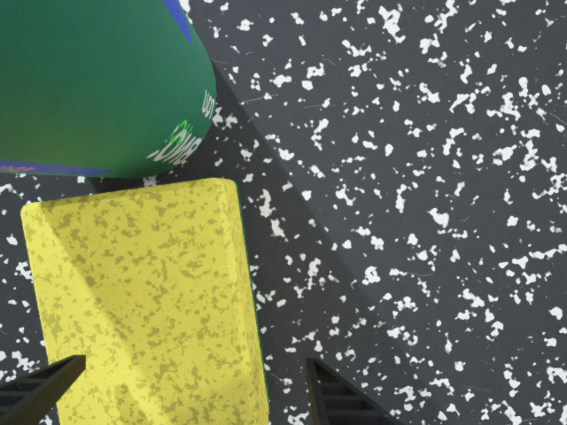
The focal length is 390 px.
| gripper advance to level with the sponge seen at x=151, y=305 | 0.3 inches |
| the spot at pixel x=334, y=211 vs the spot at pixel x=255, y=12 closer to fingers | the spot at pixel x=334, y=211 |
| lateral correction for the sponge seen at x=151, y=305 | left |
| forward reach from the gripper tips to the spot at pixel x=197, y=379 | 0.3 inches |
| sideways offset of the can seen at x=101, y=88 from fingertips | left by 0.3 inches |
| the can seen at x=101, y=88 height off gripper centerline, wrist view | up by 2.7 inches |
